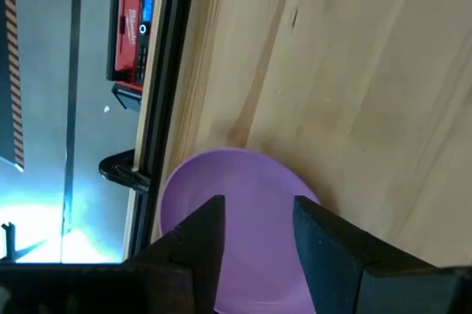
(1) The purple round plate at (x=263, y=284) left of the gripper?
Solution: Nope.
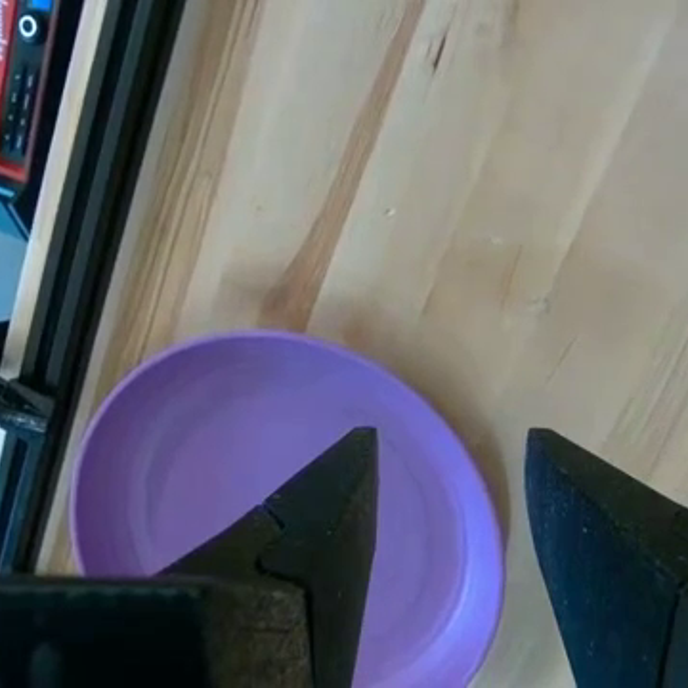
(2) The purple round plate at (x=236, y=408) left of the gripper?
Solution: Yep.
